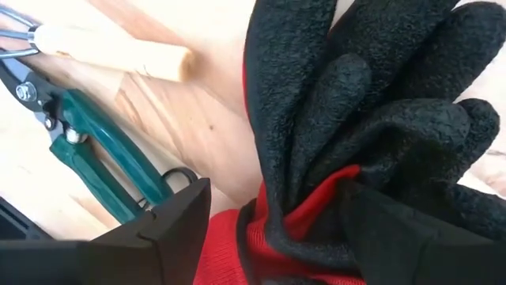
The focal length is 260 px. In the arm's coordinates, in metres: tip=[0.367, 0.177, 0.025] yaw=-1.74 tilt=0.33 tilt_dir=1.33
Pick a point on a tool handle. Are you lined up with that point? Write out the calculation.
Tool handle: pixel (150, 58)
Going straight down, the gripper lands at: (276, 187)
Gap right in the picture ≈ -0.067 m
Gap up in the picture ≈ 0.052 m
Picture right, in the arm's axes = (cos(yaw), sin(yaw)) = (cos(-1.74), sin(-1.74)) = (-0.168, -0.986)
Picture up, in the arm's axes = (-sin(yaw), cos(yaw)) = (0.986, -0.168)
Move = gap right × picture right + gap up × picture up = -0.067 × (-0.168, -0.986) + 0.052 × (0.986, -0.168) = (0.063, 0.057) m
New position = tip + move = (0.367, 0.177) + (0.063, 0.057) = (0.430, 0.234) m
Distance to move = √(0.063² + 0.057²) = 0.085 m
Lined up (within 0.02 m)? 0.085 ≥ 0.02, so no
